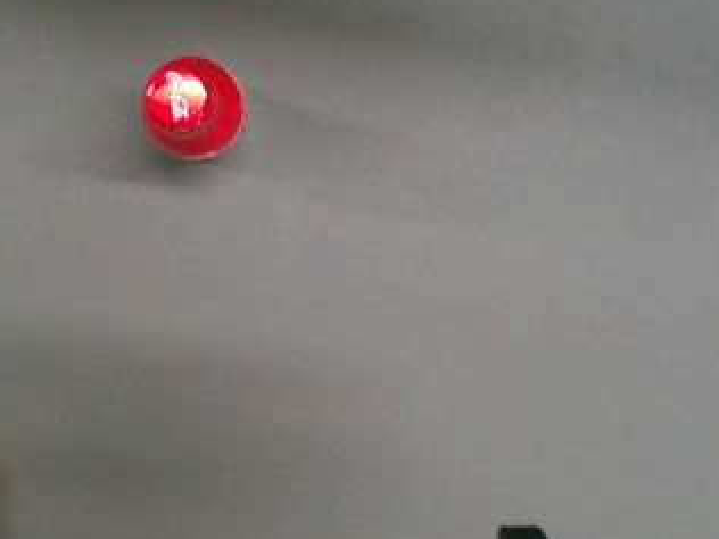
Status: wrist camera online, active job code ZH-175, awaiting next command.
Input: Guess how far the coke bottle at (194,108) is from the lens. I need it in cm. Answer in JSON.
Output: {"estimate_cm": 36}
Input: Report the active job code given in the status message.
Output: The active job code is ZH-175.
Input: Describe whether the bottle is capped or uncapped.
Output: The bottle is capped.
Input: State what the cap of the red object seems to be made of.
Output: Shiny plastic
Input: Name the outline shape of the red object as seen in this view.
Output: Roughly round
